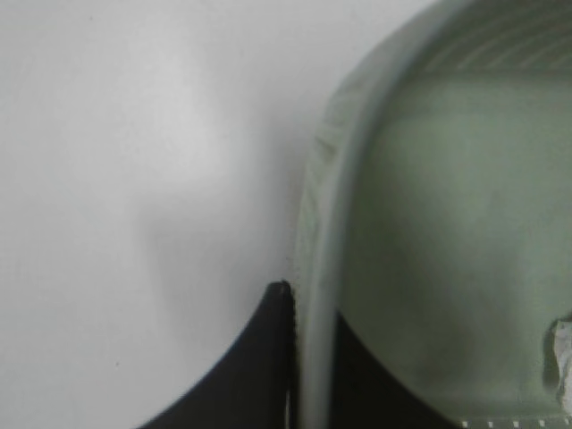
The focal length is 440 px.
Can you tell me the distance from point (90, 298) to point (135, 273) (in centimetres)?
2.6

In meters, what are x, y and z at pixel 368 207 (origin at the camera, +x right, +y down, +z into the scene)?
(0.037, 0.004, 0.198)

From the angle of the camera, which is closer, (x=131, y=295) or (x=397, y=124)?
(x=397, y=124)

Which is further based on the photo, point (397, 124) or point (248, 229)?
point (248, 229)

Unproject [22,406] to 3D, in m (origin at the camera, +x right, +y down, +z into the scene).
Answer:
(-0.137, 0.107, 0.230)

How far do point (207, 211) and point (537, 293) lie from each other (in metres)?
0.163

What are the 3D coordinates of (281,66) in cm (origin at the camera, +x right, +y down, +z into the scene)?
(-0.2, -6.4, 21.2)

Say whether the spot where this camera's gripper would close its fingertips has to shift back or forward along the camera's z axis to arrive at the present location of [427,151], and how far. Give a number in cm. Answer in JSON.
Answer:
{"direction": "forward", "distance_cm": 7.3}

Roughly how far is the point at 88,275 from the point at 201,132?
92mm

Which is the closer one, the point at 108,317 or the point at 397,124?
the point at 397,124

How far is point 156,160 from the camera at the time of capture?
0.214 meters

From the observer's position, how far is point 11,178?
0.209 meters

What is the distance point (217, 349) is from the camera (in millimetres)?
235

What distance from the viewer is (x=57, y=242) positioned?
0.217 m

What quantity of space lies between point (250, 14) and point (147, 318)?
15.9 cm

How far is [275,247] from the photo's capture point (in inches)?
8.99

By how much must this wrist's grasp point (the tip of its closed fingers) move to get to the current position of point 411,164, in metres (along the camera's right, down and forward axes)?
(0.053, -0.047, 0.075)

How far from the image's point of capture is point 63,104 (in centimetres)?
20.5

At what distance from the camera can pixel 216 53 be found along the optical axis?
8.18 inches

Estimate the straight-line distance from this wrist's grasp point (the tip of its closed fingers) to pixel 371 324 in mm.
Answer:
93

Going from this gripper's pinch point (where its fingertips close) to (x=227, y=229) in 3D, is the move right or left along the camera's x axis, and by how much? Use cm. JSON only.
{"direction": "left", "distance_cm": 3.2}

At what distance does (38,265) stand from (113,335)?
5.1 cm

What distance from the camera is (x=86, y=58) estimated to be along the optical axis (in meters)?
0.203

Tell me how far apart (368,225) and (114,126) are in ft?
0.419

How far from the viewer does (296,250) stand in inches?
8.92
